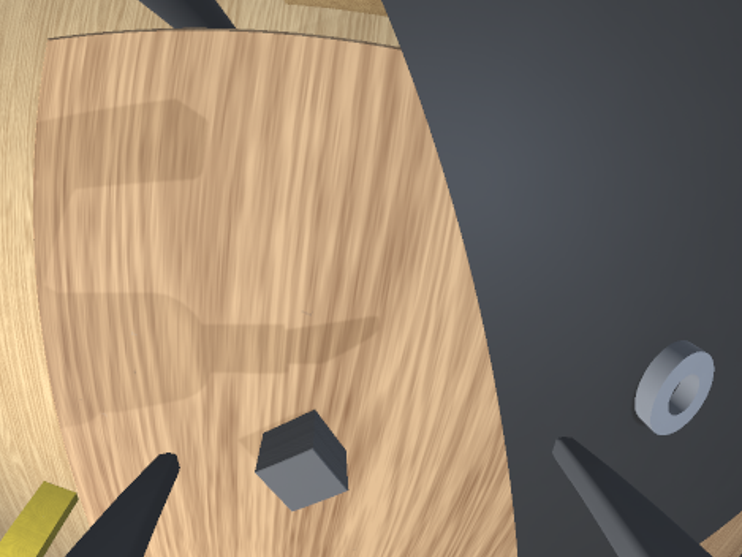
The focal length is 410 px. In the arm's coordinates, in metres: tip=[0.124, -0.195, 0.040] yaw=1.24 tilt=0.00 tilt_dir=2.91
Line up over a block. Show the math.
Block: at (302, 461)
Going straight down, the gripper lands at: (350, 307)
Gap right in the picture ≈ -0.024 m
Gap up in the picture ≈ -0.065 m
Picture right, in the arm's axes = (cos(yaw), sin(yaw)) = (cos(1.24), sin(1.24)) = (0.325, 0.946)
Picture up, in the arm's axes = (-sin(yaw), cos(yaw)) = (-0.946, 0.325)
Move = gap right * picture right + gap up * picture up = -0.024 * (0.325, 0.946) + (-0.065) * (-0.946, 0.325) = (0.054, -0.044) m
Target = tip + move = (0.124, -0.195) + (0.054, -0.044) = (0.178, -0.239) m
Distance to move = sqrt(0.054^2 + (-0.044)^2) = 0.070 m
Lined up before moving (within 0.02 m)? 0.070 >= 0.02, so no
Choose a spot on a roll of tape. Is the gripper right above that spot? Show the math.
Roll of tape: at (663, 383)
Going straight down, the gripper lands at: (350, 307)
Gap right in the picture ≈ 0.197 m
Gap up in the picture ≈ -0.052 m
Picture right, in the arm's axes = (cos(yaw), sin(yaw)) = (cos(1.24), sin(1.24)) = (0.325, 0.946)
Picture up, in the arm's axes = (-sin(yaw), cos(yaw)) = (-0.946, 0.325)
Move = gap right * picture right + gap up * picture up = 0.197 * (0.325, 0.946) + (-0.052) * (-0.946, 0.325) = (0.113, 0.169) m
Target = tip + move = (0.124, -0.195) + (0.113, 0.169) = (0.237, -0.026) m
Distance to move = sqrt(0.113^2 + 0.169^2) = 0.203 m
Lined up (within 0.02 m)? 0.203 >= 0.02, so no
